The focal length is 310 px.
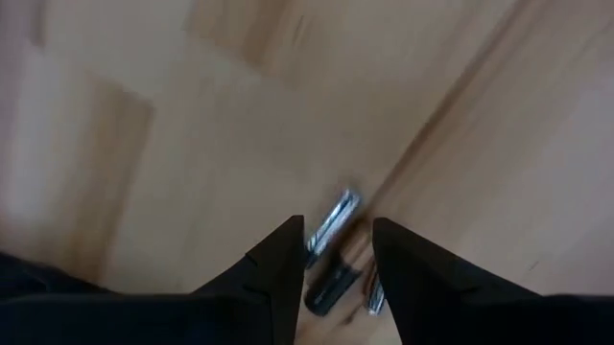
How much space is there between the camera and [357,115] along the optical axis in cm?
11.6

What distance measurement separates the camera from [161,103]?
11.4 centimetres

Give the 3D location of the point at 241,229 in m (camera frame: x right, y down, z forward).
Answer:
(-0.030, 0.024, 0.136)

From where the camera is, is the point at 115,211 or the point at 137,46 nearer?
the point at 137,46

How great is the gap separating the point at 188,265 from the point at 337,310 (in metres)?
0.076

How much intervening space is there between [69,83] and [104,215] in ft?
0.181

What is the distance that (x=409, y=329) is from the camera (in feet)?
0.256

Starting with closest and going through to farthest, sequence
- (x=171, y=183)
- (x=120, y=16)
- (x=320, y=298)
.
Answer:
(x=120, y=16)
(x=171, y=183)
(x=320, y=298)

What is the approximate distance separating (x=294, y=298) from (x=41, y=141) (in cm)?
11.6

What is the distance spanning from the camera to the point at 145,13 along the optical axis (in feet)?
0.333

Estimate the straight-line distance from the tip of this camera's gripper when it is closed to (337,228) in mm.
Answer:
27

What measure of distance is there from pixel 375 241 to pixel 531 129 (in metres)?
0.076

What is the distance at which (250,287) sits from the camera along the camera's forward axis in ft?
0.193

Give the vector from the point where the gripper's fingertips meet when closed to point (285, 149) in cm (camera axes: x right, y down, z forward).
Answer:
(-1.9, -2.9, 1.2)

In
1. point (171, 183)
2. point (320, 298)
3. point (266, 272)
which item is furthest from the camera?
point (320, 298)

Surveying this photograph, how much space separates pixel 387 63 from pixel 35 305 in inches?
4.27

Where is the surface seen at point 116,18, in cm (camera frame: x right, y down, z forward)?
(-6.4, -5.2, 10.2)

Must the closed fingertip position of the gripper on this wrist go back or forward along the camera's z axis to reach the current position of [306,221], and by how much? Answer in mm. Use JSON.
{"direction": "forward", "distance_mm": 25}

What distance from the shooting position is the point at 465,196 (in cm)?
13.1

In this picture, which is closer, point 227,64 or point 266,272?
point 266,272

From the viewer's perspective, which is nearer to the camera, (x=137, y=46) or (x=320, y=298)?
(x=137, y=46)

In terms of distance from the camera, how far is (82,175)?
125mm

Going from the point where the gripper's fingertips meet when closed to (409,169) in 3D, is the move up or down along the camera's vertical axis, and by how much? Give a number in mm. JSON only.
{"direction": "up", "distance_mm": 22}

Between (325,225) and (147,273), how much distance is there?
0.088m

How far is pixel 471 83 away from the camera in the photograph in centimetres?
11.2

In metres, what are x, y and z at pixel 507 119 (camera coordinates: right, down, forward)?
(0.075, -0.021, 0.117)

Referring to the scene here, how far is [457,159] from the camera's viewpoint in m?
0.124
